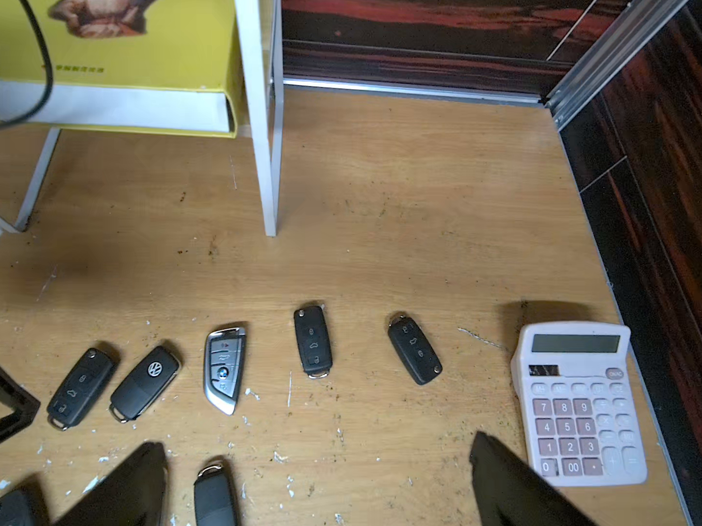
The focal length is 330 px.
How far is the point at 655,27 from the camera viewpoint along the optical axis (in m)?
0.47

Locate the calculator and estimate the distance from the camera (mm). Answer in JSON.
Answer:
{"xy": [578, 401], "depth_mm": 353}

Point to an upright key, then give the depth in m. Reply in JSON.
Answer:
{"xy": [313, 342], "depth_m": 0.333}

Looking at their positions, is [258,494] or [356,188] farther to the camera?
[356,188]

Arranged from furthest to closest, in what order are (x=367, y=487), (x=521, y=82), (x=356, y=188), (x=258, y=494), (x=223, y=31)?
(x=521, y=82) > (x=356, y=188) > (x=367, y=487) > (x=258, y=494) > (x=223, y=31)

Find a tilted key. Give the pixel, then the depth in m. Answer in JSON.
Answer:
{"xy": [413, 348], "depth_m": 0.351}

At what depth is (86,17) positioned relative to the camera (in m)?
0.20

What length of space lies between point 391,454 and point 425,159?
355 mm

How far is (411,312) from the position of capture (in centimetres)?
38.5

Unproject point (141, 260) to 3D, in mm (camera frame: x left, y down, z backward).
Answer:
(238, -3, -342)

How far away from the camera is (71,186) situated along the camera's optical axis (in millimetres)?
356

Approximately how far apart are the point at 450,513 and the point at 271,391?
198 mm

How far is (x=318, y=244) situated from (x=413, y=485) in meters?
0.25

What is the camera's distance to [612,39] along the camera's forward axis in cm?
49.6

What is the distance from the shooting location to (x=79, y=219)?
345 millimetres

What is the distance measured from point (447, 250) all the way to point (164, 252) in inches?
13.46

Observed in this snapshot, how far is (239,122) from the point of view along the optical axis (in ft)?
0.72

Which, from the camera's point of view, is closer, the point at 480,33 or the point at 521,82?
the point at 480,33

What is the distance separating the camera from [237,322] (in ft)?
1.11

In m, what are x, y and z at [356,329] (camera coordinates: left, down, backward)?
(-0.004, 0.070, -0.363)
